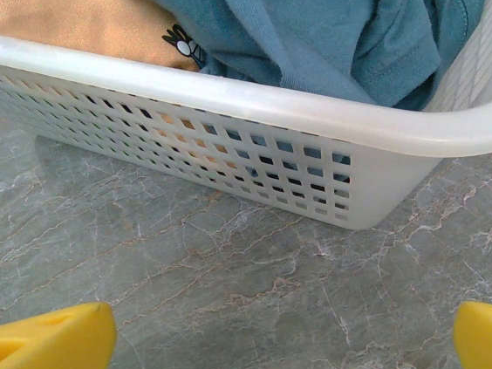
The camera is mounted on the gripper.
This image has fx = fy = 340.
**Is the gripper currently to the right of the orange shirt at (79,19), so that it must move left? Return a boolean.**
True

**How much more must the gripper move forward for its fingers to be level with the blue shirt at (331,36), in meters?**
0.079

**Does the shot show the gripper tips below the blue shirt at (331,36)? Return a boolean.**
True

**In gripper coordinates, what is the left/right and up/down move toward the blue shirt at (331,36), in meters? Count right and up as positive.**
[0.019, 0.068]

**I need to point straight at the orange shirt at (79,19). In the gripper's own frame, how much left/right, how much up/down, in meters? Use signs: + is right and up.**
[-0.083, 0.075]

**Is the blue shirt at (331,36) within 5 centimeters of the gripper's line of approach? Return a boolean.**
False

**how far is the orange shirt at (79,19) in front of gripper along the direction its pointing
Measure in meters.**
0.085

